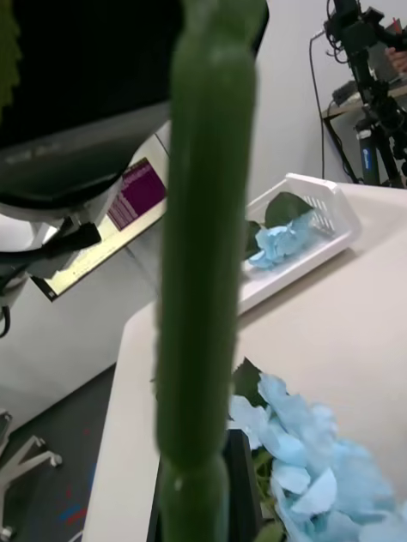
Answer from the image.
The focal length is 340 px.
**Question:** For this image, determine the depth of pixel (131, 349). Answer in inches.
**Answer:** 32.3 in

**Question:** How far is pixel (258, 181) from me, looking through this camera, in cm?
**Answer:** 231.2 cm

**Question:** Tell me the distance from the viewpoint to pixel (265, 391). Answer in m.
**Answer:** 0.268 m

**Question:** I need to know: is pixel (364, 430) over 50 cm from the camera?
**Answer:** no

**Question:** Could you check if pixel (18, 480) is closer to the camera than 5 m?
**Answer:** yes

